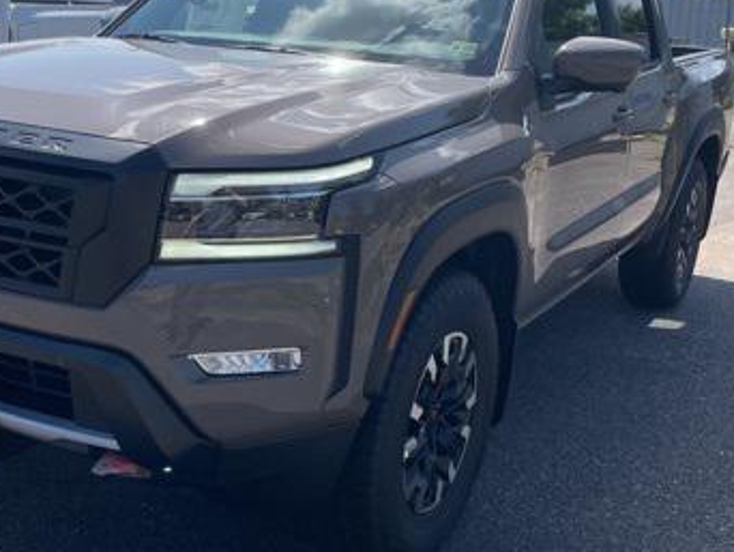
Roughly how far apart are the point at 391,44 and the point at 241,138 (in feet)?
4.15

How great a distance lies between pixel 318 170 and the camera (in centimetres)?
270

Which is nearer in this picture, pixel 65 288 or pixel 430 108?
pixel 65 288

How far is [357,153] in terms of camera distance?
279 centimetres

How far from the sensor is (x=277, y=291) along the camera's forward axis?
2.60 meters

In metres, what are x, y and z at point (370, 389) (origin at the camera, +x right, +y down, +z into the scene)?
(0.01, 0.28, 2.82)

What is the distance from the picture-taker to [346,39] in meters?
3.86

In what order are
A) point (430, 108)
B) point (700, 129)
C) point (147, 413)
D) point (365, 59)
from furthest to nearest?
point (700, 129) > point (365, 59) > point (430, 108) > point (147, 413)

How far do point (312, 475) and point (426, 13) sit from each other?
182 centimetres

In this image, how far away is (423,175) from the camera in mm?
2964

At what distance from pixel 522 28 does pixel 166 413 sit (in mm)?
1971

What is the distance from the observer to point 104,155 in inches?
100

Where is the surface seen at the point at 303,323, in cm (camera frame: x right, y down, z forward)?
(-15, 11, 263)

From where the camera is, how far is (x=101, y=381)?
8.29 feet

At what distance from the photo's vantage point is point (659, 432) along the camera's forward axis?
15.1ft

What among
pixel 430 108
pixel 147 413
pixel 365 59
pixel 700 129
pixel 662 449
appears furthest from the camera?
pixel 700 129

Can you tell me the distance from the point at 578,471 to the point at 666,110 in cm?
205

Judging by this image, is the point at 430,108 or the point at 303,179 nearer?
the point at 303,179

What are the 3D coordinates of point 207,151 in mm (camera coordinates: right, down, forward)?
(-378, -294, 2613)

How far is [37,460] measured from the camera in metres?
3.76

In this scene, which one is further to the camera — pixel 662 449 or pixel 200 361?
pixel 662 449

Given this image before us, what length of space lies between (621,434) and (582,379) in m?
0.63

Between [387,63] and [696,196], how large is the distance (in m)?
3.14
